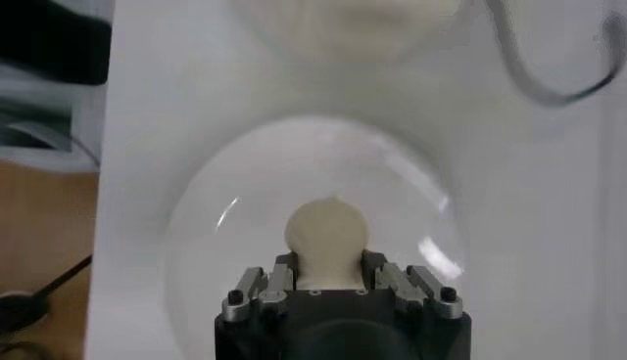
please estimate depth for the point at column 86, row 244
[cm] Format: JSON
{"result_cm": 101.0}

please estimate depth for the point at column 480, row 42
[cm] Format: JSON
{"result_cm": 38.6}

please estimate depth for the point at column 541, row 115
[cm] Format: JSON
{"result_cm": 39.5}

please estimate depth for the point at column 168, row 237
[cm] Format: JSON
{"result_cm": 32.0}

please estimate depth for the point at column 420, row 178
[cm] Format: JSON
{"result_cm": 35.0}

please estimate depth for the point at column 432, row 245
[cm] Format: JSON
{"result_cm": 35.9}

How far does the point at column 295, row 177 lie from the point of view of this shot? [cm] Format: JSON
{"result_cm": 34.5}

